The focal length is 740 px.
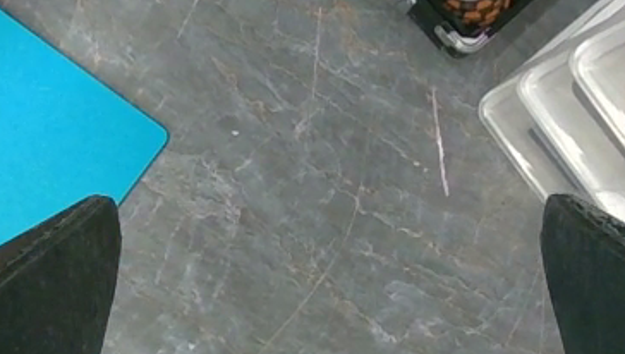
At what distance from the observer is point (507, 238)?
47.3 centimetres

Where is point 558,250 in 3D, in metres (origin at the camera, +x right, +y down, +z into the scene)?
(0.046, 0.013, 0.138)

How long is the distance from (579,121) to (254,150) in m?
0.191

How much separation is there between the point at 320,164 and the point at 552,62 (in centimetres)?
15.4

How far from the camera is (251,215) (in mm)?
457

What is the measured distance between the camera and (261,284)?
1.492ft

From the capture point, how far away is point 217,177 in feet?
1.497

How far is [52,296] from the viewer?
116mm

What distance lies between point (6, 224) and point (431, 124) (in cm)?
26.3

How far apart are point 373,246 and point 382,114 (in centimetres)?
8.3

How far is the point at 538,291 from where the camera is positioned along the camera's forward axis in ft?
1.551

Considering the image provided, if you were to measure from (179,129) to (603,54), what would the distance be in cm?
24.9

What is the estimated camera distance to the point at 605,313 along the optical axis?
4.55 inches

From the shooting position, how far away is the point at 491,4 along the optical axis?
444 millimetres

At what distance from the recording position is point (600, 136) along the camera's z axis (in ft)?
1.259

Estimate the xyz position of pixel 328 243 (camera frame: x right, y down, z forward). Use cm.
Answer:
(1.0, 4.0, 46.1)

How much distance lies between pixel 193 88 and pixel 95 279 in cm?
33.1

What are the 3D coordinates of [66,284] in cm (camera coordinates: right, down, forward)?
(-4.0, 1.7, 12.2)
